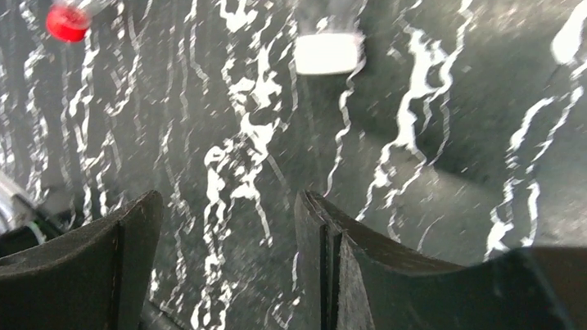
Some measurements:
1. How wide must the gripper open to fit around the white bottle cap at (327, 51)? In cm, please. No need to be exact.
2 cm
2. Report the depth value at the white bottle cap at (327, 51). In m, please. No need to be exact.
0.18 m
